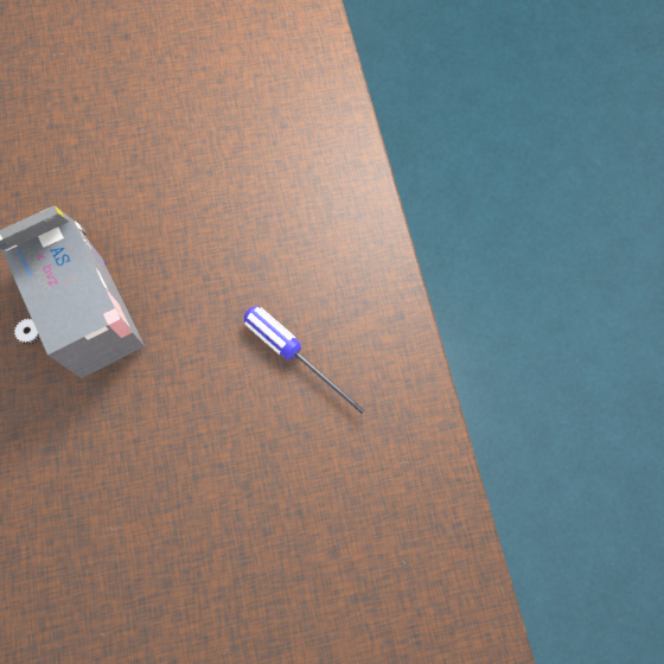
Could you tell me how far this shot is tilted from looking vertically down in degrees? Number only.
18

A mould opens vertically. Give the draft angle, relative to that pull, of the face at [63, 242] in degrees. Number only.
90

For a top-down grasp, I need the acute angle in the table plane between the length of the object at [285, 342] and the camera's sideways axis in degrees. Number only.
42

